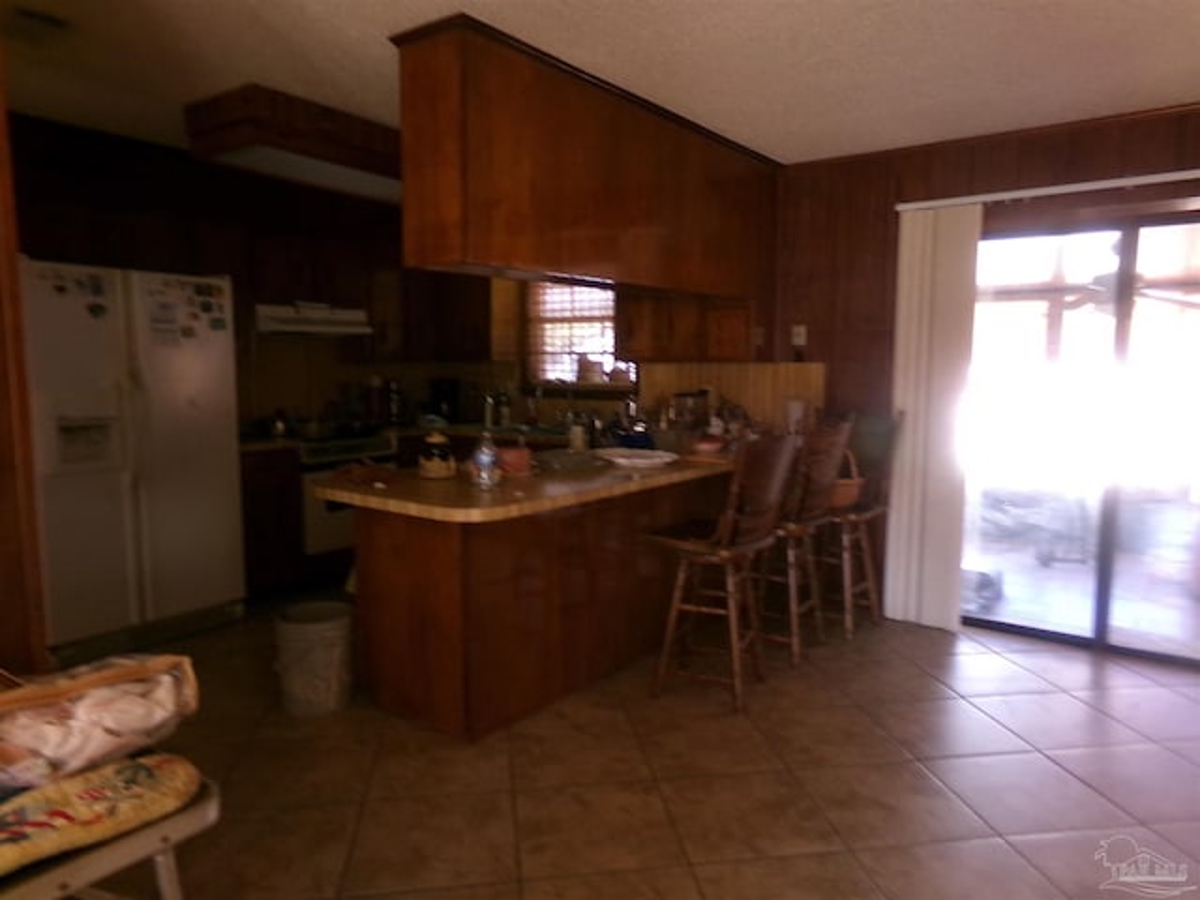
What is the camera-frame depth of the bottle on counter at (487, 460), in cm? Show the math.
Edge pixels: (482, 433), (490, 488)
Physical span across the view ≈ 21.1 cm
Apparent span = √((490 - 482)² + (488 - 433)²) = 56 px
Focal length ≈ 770 px
Depth = focal length · physical span / apparent span = 770 · 21.1 / 56 = 290.1 cm
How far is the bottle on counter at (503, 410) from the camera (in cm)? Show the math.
Edge pixels: (502, 391), (503, 428)
Physical span across the view ≈ 28.1 cm
Apparent span = √((503 - 502)² + (428 - 391)²) = 37 px
Depth = focal length · physical span / apparent span = 770 · 28.1 / 37 = 584.8 cm
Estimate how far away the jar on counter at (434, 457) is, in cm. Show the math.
Edge pixels: (437, 430), (437, 478)
Physical span across the view ≈ 19.3 cm
Apparent span = 478 - 430 = 48 px
Depth = focal length · physical span / apparent span = 770 · 19.3 / 48 = 309.6 cm
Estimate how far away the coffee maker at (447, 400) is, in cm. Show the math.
Edge pixels: (448, 377), (448, 422)
Physical span across the view ≈ 34.8 cm
Apparent span = 422 - 377 = 45 px
Depth = focal length · physical span / apparent span = 770 · 34.8 / 45 = 595.5 cm
